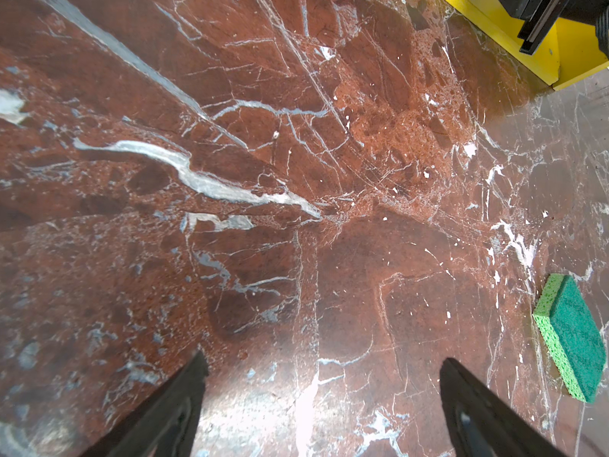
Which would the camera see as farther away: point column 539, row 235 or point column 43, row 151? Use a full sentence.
Of point column 539, row 235 and point column 43, row 151, the camera is farther from point column 539, row 235.
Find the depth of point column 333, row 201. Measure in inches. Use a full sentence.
The picture puts point column 333, row 201 at a depth of 7.0 inches.
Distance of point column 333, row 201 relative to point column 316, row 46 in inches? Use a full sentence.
The distance from point column 316, row 46 to point column 333, row 201 is 4.3 inches.
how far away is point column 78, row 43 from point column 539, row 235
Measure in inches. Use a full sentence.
The 3D distance between point column 539, row 235 and point column 78, row 43 comes to 17.3 inches.
